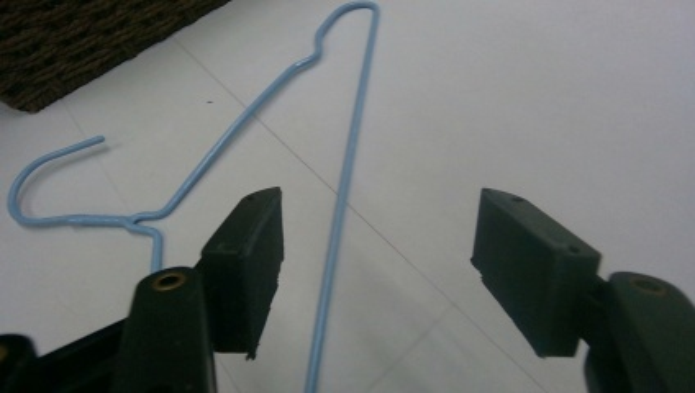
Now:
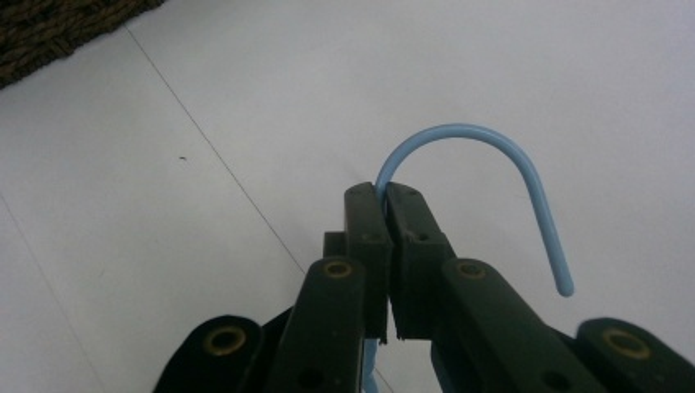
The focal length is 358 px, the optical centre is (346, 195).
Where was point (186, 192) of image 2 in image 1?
[211, 121]
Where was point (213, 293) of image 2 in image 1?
[231, 180]
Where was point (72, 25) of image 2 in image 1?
[138, 33]
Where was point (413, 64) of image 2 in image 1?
[378, 27]
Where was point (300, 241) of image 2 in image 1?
[297, 140]
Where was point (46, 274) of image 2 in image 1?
[111, 181]
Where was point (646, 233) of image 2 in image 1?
[583, 103]
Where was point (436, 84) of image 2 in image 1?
[396, 35]
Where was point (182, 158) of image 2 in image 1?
[209, 102]
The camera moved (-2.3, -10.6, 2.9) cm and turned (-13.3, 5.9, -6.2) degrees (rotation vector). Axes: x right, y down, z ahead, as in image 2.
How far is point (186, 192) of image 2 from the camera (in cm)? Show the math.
Match in image 1: (211, 121)
Lens distortion: small
With the camera's turn undone = (211, 121) rotated by (13.3, -5.9, 6.2) degrees = (168, 3)
Disparity in y = 3 - 192 = -189 px
Pixels from centre = 3 - 195 = -192 px
Depth = (focal length * move down - pixels from centre * move ahead) / disparity = (358 * (-10.6) - (-192) * 2.9) / (-189) = (-3794.8 - (-556.8)) / (-189) = -3238 / (-189) = 17.1 cm
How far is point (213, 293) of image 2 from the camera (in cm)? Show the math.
Match in image 1: (231, 180)
Lens distortion: small
With the camera's turn undone = (231, 180) rotated by (13.3, -5.9, 6.2) degrees = (190, 76)
Disparity in y = 76 - 293 = -217 px
Pixels from centre = 76 - 195 = -119 px
Depth = (focal length * move down - pixels from centre * move ahead) / disparity = (358 * (-10.6) - (-119) * 2.9) / (-217) = (-3794.8 - (-345.1)) / (-217) = -3449.7 / (-217) = 15.9 cm
